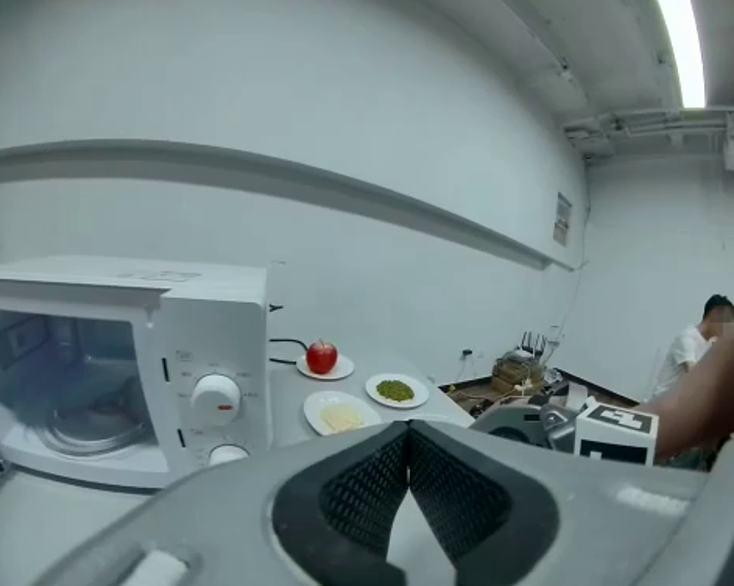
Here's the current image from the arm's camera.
The distance from the camera to the surface at column 547, row 128 comes out to 1.73 m.
The depth of the surface at column 557, row 329 is 2.42 m.
The estimated depth of the surface at column 373, row 148 from the camera is 1.21 m.
Relative to the camera, the surface at column 247, row 231 sits at a depth of 1.22 m.
The surface at column 488, row 429 sits 0.20 m from the camera.
Straight-line distance, the surface at column 479, row 114 to the surface at column 373, row 148: 0.98 m.
The surface at column 479, row 114 has a depth from the camera of 1.42 m.
The direct distance between the surface at column 547, row 128 and the surface at column 362, row 315 works out to 2.66 m.
